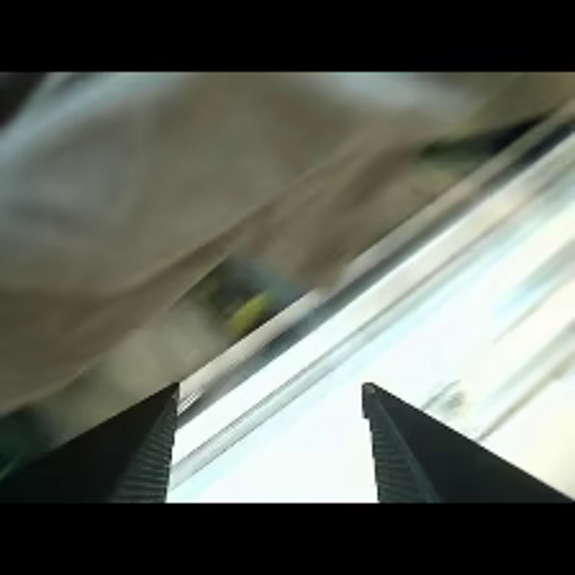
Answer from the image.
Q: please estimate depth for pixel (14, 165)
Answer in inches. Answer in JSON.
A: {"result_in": 8.6}
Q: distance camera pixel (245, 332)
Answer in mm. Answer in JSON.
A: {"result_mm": 344}
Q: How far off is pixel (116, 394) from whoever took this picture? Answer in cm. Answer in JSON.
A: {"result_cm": 31.5}
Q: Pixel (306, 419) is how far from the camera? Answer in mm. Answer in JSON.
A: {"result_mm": 431}
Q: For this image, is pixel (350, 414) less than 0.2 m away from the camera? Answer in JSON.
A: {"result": false}
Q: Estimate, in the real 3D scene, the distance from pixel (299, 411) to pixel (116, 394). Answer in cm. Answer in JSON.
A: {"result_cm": 14.7}
